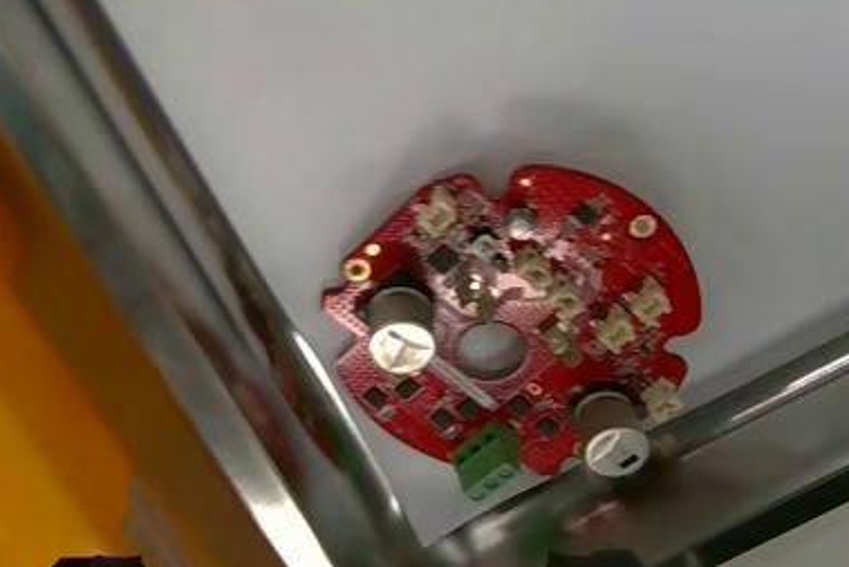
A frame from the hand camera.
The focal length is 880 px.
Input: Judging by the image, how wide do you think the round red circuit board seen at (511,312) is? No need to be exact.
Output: Probably around 90 mm.
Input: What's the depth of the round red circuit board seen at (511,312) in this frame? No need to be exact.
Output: 217 mm.
